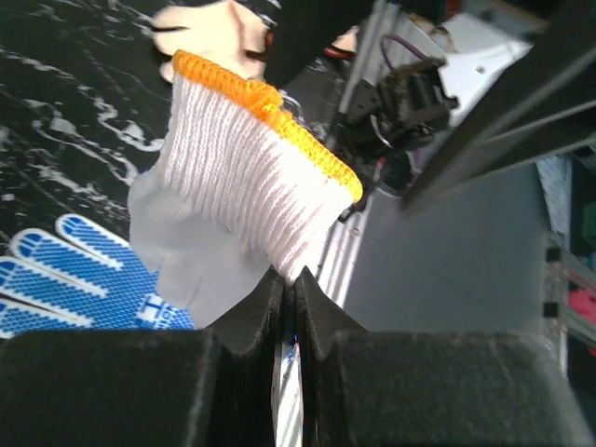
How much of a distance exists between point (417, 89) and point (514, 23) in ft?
0.83

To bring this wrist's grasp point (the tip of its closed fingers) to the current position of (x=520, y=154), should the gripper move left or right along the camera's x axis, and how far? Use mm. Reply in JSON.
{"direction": "right", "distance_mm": 85}

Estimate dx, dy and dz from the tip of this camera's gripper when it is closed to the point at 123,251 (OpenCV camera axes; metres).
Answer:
(-0.153, 0.004, 0.185)

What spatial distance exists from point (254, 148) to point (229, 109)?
0.046 ft

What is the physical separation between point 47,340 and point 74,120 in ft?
1.23

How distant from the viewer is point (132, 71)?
37.9cm

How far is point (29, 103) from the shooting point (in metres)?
0.33

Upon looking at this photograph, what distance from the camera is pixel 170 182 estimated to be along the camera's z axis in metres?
0.14

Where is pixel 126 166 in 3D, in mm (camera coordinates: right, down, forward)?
(-162, -60, 357)

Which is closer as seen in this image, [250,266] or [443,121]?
[250,266]

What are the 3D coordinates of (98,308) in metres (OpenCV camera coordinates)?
(-0.168, 0.072, 0.316)

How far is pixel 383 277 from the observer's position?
1.594ft

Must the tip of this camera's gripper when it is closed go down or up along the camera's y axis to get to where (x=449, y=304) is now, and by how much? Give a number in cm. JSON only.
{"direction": "down", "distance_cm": 9.7}

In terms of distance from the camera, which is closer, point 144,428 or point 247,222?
point 144,428

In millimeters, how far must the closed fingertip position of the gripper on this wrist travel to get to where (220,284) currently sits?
29

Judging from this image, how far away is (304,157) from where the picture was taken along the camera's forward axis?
0.11 metres

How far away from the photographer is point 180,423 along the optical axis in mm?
29

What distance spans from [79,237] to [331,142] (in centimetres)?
32.1

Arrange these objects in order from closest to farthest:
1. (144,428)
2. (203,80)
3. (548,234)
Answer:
(144,428), (203,80), (548,234)

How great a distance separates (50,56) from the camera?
0.34m

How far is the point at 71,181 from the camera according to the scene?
33.0 centimetres

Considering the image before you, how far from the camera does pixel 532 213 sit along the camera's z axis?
0.70m

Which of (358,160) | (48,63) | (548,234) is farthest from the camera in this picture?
(548,234)

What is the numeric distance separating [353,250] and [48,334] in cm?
45.0

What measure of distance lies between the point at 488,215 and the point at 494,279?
0.367ft

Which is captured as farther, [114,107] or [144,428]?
[114,107]

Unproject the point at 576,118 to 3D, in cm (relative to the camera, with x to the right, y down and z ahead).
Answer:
(10.3, -3.9, 13.0)
